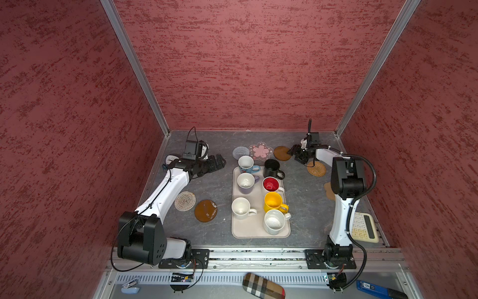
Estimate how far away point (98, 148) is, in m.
0.695
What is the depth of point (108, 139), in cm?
74.5
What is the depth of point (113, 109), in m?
0.771
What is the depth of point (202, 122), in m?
1.222
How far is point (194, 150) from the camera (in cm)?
65.8
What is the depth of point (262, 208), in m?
0.892
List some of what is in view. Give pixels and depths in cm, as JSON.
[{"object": "dark glossy brown coaster", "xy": [206, 210], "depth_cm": 88.8}, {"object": "grey round coaster", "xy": [238, 152], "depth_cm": 111.9}, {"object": "blue floral mug", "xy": [246, 163], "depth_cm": 100.2}, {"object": "black mug", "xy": [271, 166], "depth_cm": 95.4}, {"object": "yellow mug", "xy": [272, 200], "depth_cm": 89.5}, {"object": "aluminium rail frame", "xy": [228, 265], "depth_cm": 74.5}]
